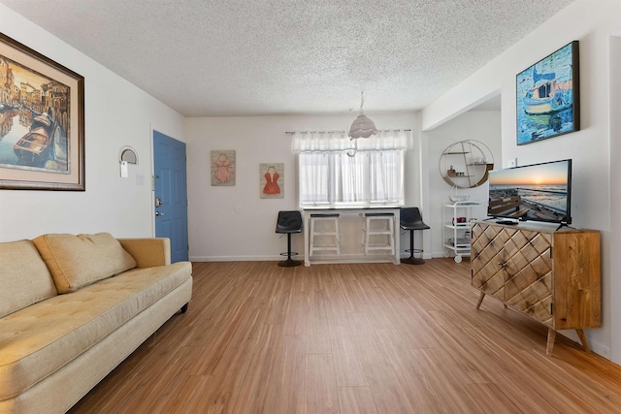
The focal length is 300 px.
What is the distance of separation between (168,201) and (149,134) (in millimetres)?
1024

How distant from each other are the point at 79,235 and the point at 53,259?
443 millimetres

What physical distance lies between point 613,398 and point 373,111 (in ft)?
14.4

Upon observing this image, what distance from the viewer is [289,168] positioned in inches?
207

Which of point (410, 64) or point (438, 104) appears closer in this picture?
point (410, 64)

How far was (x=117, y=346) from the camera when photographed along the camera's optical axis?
182 centimetres

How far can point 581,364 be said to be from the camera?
1.94 metres

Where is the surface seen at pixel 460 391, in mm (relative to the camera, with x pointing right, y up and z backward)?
(856, -1053, -1696)

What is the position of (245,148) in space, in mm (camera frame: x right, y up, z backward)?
(-1159, 1030, -5258)

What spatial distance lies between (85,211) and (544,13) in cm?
432

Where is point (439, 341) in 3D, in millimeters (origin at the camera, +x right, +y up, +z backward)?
(983, -1031, -2271)

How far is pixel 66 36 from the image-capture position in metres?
2.58

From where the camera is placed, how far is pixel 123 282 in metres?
2.32

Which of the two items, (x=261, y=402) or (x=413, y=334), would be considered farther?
(x=413, y=334)

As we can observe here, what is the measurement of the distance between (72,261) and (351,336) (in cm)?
220

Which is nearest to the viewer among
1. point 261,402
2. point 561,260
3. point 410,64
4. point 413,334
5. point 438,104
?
point 261,402

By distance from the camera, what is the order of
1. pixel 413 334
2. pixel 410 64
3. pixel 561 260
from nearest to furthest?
1. pixel 561 260
2. pixel 413 334
3. pixel 410 64

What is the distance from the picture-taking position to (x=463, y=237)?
207 inches

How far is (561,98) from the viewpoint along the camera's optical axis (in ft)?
7.38

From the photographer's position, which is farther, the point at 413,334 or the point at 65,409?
the point at 413,334

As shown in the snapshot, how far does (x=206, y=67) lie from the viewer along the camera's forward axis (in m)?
3.22

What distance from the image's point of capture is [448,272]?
169 inches

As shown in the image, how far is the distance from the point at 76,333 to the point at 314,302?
6.99 ft
